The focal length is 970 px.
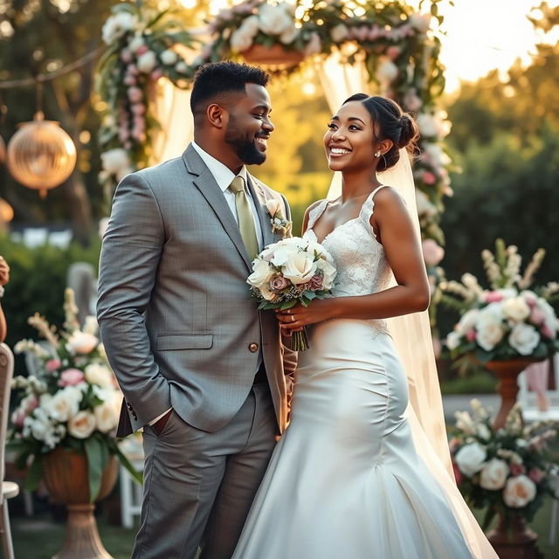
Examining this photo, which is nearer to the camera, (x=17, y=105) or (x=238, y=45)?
(x=238, y=45)

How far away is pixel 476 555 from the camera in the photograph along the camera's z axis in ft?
12.9

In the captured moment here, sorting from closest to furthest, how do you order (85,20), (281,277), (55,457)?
1. (281,277)
2. (55,457)
3. (85,20)

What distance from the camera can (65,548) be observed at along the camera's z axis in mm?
5543

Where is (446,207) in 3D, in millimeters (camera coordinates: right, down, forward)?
(2542, -1095, 14750)

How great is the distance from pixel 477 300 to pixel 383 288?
100 inches

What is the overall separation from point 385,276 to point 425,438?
75 cm

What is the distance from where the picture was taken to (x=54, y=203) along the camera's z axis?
92.6 feet

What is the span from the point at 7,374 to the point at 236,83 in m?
1.97

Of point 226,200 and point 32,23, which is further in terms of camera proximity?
point 32,23

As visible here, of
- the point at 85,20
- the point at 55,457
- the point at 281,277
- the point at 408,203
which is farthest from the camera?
the point at 85,20

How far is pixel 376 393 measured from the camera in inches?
147

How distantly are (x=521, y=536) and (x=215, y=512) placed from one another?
256cm

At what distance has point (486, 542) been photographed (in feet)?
13.4

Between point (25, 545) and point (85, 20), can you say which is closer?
point (25, 545)

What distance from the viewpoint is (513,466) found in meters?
5.53

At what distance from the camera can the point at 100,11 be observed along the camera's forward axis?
865 inches

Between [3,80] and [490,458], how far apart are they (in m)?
19.0

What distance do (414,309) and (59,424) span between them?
2.68m

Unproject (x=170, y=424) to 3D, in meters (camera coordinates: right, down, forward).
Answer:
(-0.39, 0.51, 3.44)

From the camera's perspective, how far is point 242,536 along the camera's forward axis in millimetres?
3621

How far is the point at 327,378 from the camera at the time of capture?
12.4 ft

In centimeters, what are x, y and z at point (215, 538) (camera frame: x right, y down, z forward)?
(-25, 99, 371)
